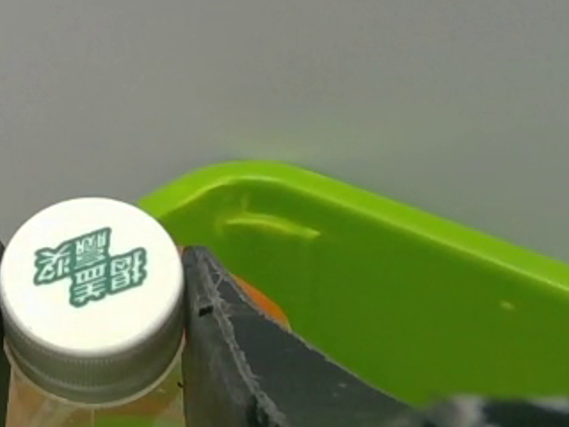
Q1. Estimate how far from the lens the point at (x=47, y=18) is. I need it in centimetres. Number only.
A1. 35.9

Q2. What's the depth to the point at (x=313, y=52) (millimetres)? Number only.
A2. 354

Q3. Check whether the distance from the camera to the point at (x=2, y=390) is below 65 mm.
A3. No.

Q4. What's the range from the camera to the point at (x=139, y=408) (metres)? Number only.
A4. 0.130

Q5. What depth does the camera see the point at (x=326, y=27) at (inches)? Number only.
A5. 13.6

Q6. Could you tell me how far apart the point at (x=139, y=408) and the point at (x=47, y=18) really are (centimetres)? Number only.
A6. 27.7

